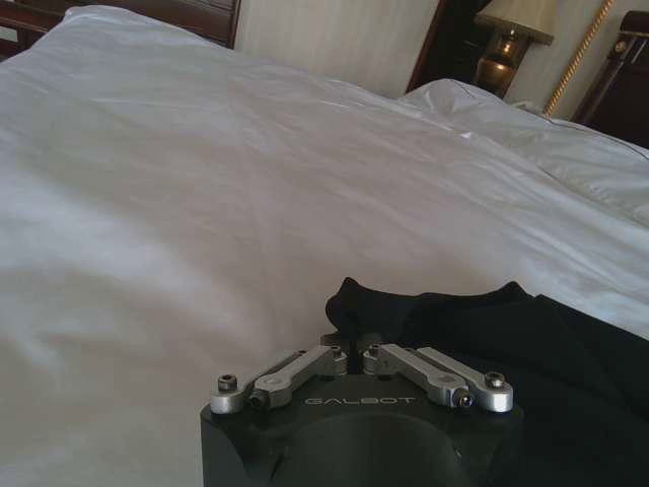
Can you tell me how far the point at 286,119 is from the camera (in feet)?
2.062

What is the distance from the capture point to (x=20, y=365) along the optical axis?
0.165m

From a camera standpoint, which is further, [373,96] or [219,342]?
[373,96]

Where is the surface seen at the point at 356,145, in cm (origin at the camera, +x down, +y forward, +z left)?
(-16.3, 62.7, -4.7)

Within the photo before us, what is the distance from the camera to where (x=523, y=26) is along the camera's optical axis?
2032mm

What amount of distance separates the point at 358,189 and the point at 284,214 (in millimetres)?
149

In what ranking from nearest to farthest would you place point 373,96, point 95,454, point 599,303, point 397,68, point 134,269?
point 95,454 → point 134,269 → point 599,303 → point 373,96 → point 397,68

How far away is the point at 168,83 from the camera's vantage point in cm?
60.6

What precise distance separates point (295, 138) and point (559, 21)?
233.4 cm

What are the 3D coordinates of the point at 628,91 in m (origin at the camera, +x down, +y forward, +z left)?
(-0.705, 1.770, -1.345)

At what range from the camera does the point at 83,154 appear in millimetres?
332

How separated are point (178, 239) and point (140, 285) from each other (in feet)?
0.160

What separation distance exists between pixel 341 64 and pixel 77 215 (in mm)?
3348

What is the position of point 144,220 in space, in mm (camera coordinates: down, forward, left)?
(-20, 270, 123)

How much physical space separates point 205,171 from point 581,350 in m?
0.319

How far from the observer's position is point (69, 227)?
0.248 metres

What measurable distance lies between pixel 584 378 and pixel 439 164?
1.704 ft

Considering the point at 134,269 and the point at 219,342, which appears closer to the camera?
the point at 219,342

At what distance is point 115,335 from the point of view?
0.624 ft

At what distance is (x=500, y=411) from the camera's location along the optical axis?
0.390 ft

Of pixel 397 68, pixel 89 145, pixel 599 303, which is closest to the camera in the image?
pixel 89 145

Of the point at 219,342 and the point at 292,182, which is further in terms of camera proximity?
the point at 292,182

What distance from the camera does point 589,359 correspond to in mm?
226
